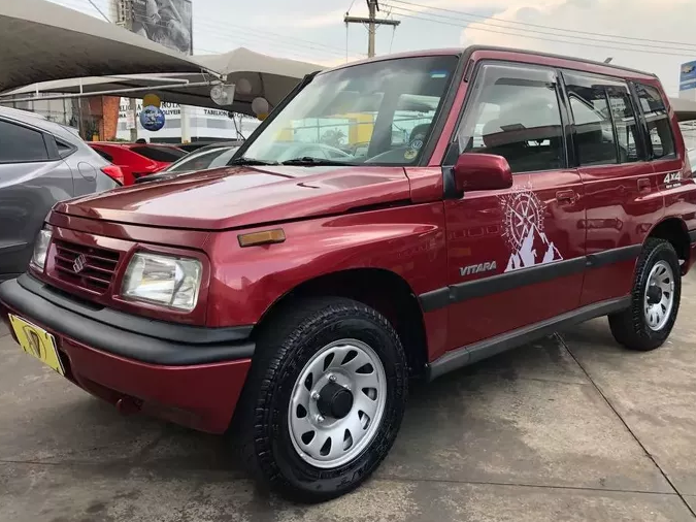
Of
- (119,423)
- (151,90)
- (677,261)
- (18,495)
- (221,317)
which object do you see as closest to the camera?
(221,317)

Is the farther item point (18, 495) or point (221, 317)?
point (18, 495)

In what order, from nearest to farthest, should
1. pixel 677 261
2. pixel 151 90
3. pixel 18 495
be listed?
pixel 18 495 → pixel 677 261 → pixel 151 90

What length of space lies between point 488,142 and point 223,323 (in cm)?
157

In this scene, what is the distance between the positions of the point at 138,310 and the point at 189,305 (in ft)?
0.69

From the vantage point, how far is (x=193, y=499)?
235cm

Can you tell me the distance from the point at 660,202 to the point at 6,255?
15.0 ft

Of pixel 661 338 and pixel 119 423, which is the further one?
pixel 661 338

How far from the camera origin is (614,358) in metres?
3.94

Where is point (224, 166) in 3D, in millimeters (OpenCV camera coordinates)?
(-653, -499, 3166)

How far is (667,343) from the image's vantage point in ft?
14.1

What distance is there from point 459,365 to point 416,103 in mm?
1219

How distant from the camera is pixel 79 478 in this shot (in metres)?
2.50

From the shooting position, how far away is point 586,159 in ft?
10.8

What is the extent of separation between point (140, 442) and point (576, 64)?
10.00 feet

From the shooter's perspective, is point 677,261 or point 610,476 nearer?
point 610,476

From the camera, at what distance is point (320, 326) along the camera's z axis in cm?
211

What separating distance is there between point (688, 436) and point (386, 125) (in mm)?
2080

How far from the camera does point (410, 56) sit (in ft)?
9.73

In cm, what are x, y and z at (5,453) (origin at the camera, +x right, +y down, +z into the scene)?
(-151, 85, 270)

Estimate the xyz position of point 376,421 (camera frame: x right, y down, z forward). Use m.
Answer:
(0.12, 0.65, 2.42)

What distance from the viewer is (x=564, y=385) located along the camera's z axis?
11.4 feet

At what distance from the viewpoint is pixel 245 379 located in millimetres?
1997
